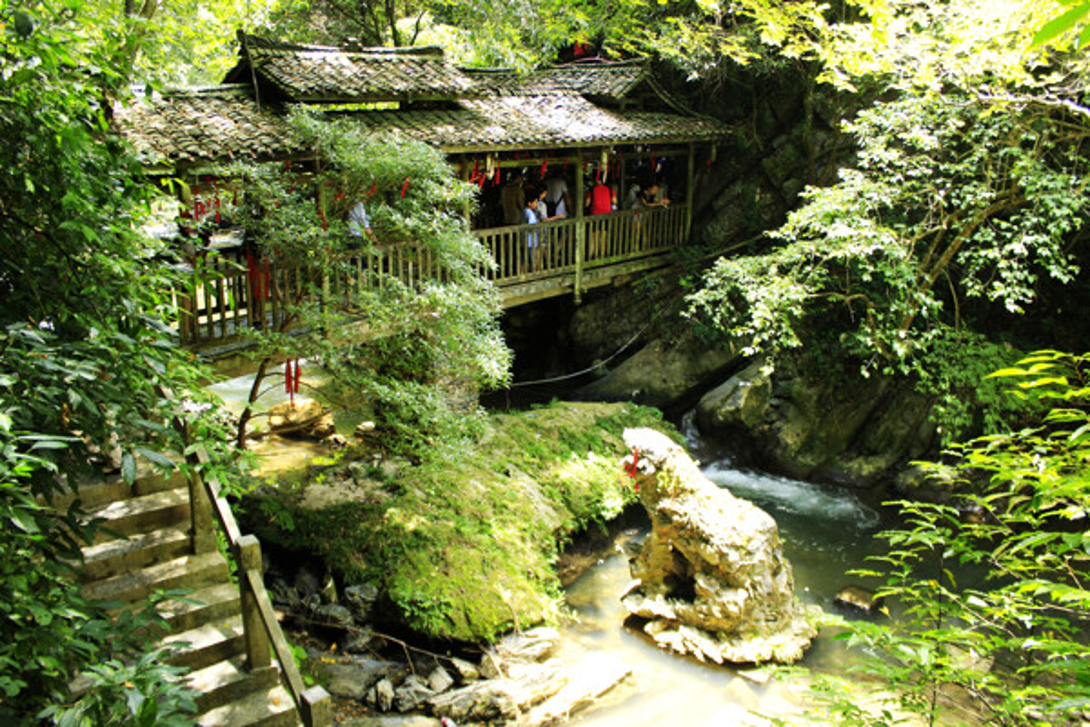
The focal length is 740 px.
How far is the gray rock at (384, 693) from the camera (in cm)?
678.1
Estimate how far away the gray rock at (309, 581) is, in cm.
792.0
